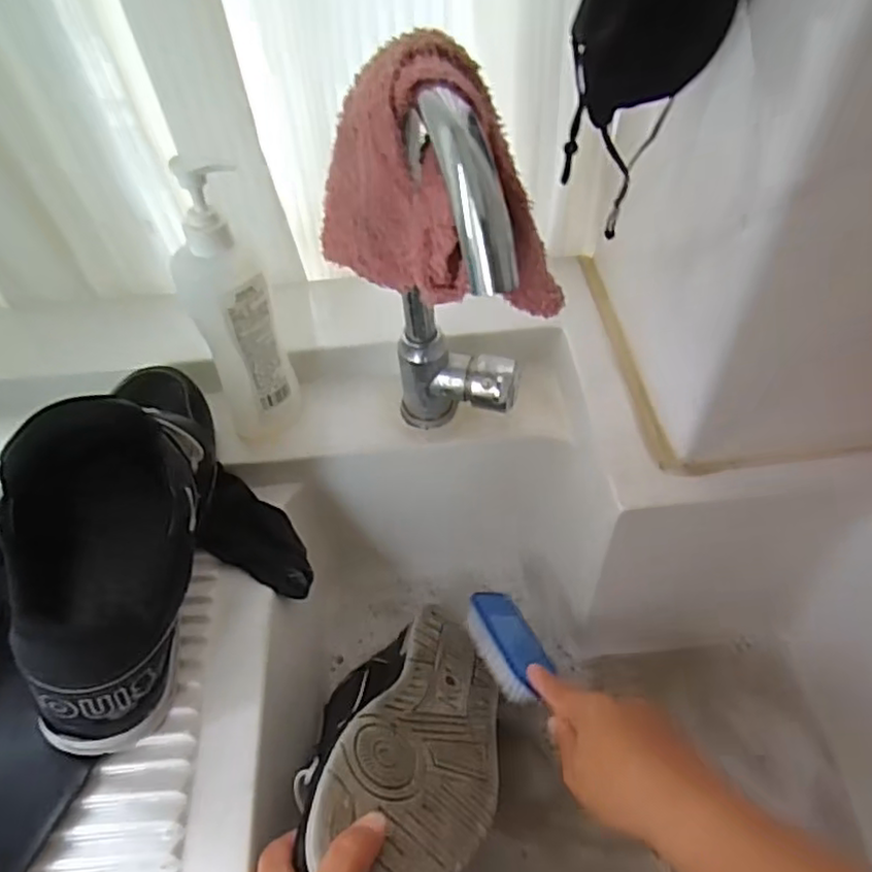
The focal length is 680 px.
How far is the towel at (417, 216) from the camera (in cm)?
37.1
